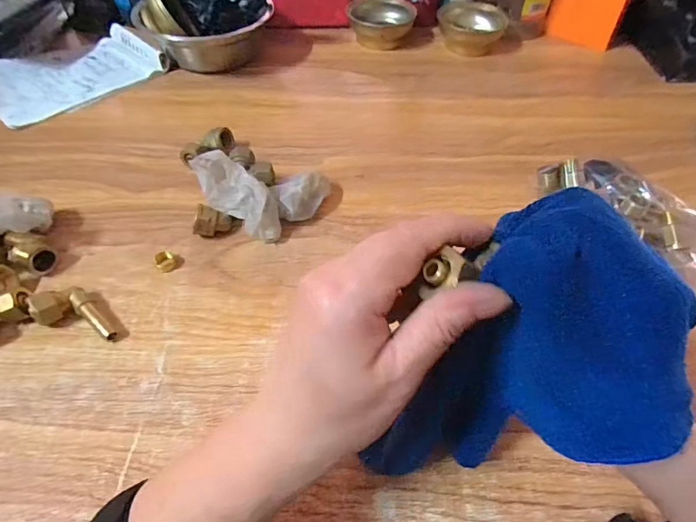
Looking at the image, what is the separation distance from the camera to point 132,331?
0.339 m

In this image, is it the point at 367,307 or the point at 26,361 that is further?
the point at 26,361

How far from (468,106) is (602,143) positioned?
16.3 centimetres

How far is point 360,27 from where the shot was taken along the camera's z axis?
62.7 cm

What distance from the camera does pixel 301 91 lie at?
22.87 inches

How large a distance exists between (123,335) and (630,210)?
0.432 meters

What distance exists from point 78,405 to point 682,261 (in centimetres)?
46.8

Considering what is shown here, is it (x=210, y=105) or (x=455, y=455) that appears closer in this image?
(x=455, y=455)

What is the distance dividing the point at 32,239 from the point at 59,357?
0.384 ft

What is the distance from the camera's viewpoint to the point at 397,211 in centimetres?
42.0

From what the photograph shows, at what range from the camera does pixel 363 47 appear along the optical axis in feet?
2.105

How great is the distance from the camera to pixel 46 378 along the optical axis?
1.050ft

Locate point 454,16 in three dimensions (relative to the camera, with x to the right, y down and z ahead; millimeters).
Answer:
(154, -353, 634)

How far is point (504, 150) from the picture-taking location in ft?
1.616

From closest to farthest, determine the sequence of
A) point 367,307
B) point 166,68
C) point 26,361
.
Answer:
point 367,307 → point 26,361 → point 166,68

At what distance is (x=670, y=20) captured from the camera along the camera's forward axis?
593 mm

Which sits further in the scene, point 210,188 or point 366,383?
point 210,188

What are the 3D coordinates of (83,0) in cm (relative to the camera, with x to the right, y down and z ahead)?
(-37.3, -36.8, 65.4)

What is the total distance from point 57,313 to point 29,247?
7.7 cm

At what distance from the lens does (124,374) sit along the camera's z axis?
0.318 m

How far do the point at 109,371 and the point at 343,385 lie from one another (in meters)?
0.235

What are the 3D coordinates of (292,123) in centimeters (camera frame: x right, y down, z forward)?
(-6.5, -16.2, 52.5)

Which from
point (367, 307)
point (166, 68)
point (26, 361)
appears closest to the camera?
point (367, 307)
